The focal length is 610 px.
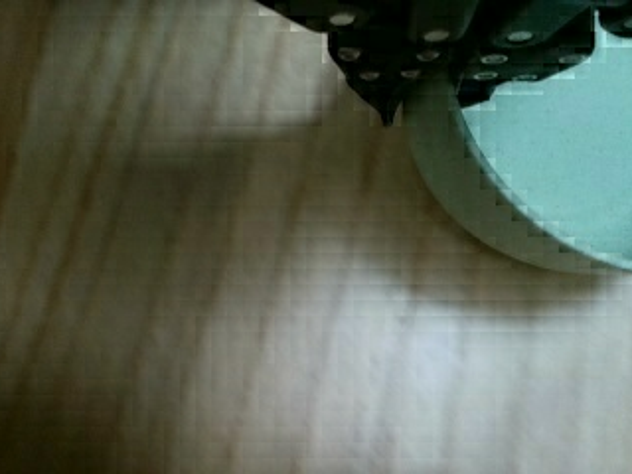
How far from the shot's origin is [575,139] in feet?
0.66

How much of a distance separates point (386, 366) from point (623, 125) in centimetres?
11.1

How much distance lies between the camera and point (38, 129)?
197 millimetres

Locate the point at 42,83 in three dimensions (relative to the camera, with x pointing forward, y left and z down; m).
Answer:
(0.200, 0.091, -0.051)

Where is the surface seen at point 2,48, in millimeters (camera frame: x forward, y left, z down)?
(177, 92, -56)

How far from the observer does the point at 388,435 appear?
190mm

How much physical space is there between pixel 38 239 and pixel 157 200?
3.9 cm

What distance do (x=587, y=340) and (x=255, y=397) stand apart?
10.8 centimetres

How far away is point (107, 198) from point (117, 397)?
2.49 inches

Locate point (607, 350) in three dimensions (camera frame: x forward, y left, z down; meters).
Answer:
(0.200, -0.093, 0.036)

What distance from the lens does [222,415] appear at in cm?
18.8

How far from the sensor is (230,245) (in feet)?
0.65

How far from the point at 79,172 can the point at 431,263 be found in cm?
11.9

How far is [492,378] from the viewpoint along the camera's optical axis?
0.643ft

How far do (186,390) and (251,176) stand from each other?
0.235ft

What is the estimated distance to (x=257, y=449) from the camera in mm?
187

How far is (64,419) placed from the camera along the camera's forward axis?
0.18 m

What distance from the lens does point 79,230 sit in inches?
7.60
